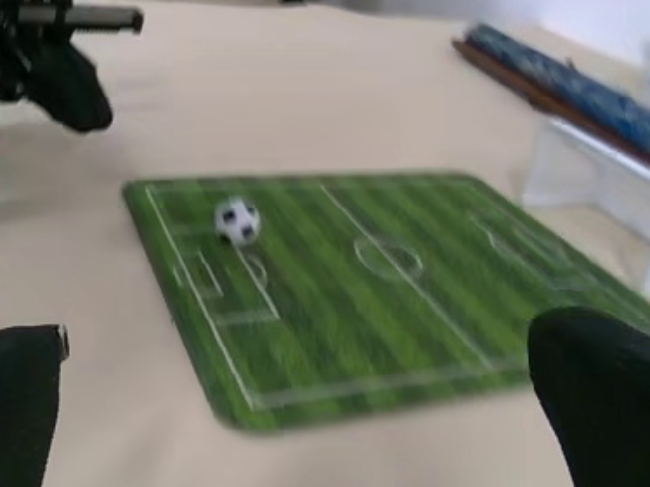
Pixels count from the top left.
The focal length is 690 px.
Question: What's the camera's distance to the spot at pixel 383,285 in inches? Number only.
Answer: 12.8

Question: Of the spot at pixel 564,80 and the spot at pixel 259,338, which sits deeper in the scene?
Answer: spot at pixel 564,80

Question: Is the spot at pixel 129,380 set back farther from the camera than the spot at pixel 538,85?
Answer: no

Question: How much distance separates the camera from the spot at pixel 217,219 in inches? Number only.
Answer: 13.2

